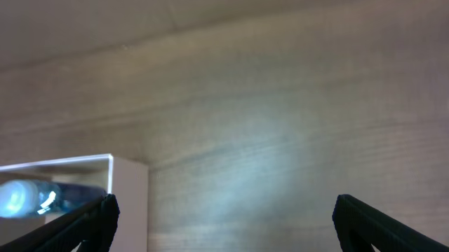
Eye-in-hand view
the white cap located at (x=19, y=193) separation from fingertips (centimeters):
29
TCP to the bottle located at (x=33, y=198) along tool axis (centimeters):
14
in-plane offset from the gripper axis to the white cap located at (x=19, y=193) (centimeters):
left: 24 and down: 11
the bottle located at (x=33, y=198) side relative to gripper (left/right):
left
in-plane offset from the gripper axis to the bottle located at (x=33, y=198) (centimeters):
left: 23 and down: 12
